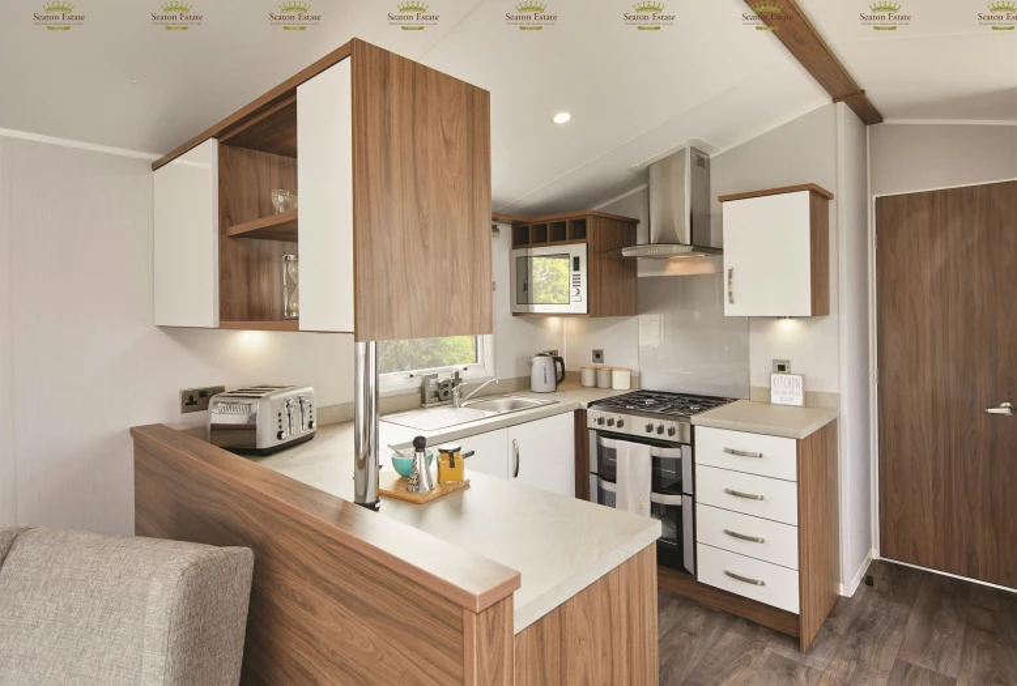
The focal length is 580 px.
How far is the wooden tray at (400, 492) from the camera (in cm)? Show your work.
Opposite edges: (380, 478), (469, 486)
Actual size ~ 26.6 cm
Apparent size = sqrt((469 - 380)**2 + (486 - 478)**2) = 89 px
Depth = focal length * actual size / apparent size = 580 * 26.6 / 89 = 173.3 cm
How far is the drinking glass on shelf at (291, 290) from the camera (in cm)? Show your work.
Opposite edges: (290, 253), (291, 319)
Actual size ~ 22.4 cm
Apparent size = sqrt((291 - 290)**2 + (319 - 253)**2) = 66 px
Depth = focal length * actual size / apparent size = 580 * 22.4 / 66 = 196.8 cm
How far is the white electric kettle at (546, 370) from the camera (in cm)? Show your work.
Opposite edges: (547, 352), (547, 393)
Actual size ~ 26.5 cm
Apparent size = 393 - 352 = 41 px
Depth = focal length * actual size / apparent size = 580 * 26.5 / 41 = 374.9 cm
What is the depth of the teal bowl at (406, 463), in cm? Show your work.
Opposite edges: (392, 465), (434, 457)
Actual size ~ 13.1 cm
Apparent size = sqrt((434 - 392)**2 + (465 - 457)**2) = 43 px
Depth = focal length * actual size / apparent size = 580 * 13.1 / 43 = 176.7 cm
